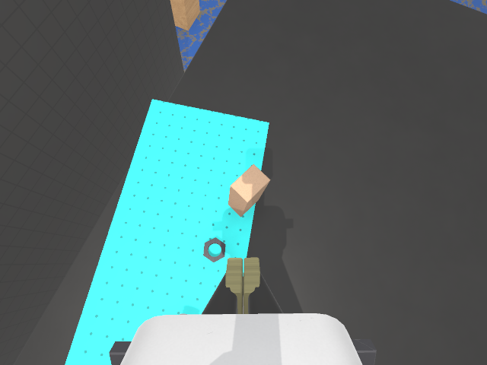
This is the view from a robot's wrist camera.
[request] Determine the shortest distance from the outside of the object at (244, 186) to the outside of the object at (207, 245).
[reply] 5.0 centimetres
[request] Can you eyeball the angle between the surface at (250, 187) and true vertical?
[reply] 90 degrees
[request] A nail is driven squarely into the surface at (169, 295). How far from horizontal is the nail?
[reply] 90 degrees
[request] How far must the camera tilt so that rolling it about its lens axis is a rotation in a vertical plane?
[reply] 73 degrees
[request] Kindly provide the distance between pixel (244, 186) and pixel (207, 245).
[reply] 12.7 centimetres
